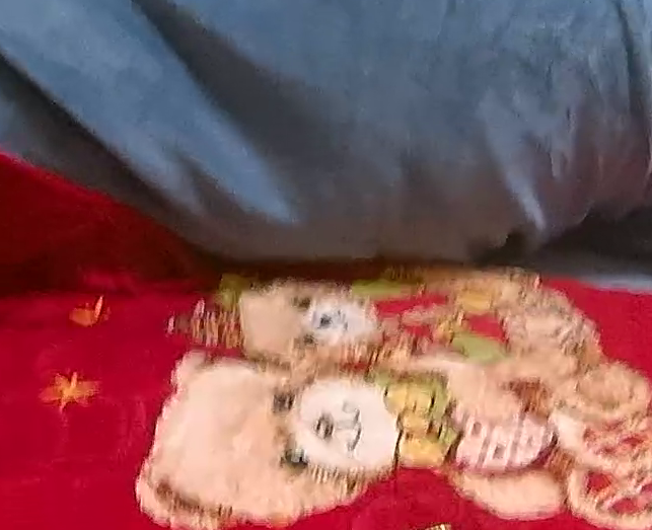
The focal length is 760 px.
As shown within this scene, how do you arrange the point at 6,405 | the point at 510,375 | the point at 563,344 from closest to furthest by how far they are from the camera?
1. the point at 6,405
2. the point at 510,375
3. the point at 563,344

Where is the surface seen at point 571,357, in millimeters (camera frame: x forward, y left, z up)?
(483, -163, -59)

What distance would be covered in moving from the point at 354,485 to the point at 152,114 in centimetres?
28.1

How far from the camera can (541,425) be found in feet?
1.282

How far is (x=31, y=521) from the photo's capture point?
30.0cm

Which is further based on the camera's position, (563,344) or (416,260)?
(416,260)

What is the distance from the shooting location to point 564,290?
1.900ft

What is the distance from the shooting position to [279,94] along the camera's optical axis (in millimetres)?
496

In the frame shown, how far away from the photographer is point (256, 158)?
515 mm

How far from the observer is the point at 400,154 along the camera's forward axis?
0.512 meters

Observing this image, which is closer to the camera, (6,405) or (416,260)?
(6,405)

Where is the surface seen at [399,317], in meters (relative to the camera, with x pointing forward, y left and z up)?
(0.521, -0.050, -0.036)

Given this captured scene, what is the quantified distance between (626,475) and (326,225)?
0.911ft

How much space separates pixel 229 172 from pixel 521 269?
0.890 feet

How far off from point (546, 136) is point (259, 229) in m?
0.214

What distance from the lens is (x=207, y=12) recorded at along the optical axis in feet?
1.588

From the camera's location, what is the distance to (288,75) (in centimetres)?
49.2
